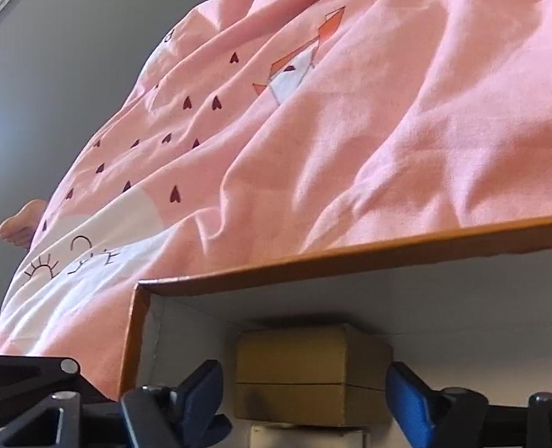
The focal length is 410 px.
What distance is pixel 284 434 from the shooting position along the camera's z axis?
195mm

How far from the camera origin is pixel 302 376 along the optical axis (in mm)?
173

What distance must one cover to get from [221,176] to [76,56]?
1.200 meters

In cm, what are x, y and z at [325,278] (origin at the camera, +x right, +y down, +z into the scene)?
(1.7, 1.8, 13.8)

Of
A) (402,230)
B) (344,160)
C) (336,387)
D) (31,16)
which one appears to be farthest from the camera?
(31,16)

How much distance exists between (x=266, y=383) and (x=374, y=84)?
0.197 metres

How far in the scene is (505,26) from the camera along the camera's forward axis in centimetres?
22.6

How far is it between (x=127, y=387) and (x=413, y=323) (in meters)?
0.130

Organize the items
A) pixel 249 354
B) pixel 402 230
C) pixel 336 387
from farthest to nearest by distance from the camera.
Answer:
1. pixel 402 230
2. pixel 249 354
3. pixel 336 387

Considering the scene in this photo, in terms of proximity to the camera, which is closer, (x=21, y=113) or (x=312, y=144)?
(x=312, y=144)

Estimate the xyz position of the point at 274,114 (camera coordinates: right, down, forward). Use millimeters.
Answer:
(-2, -79, 293)

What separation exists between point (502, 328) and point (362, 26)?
0.238 meters

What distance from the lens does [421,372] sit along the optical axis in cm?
19.5

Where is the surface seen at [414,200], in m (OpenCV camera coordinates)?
(0.074, -0.014, 0.215)

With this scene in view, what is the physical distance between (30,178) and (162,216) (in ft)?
3.423

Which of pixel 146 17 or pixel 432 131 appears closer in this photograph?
pixel 432 131

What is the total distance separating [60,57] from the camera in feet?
3.813

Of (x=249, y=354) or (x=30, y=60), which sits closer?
(x=249, y=354)

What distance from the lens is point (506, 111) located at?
0.182 m

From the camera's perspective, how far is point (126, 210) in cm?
36.1

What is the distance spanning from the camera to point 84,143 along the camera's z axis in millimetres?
1262

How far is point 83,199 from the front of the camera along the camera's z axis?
0.404 meters

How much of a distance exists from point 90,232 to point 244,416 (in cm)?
25.6
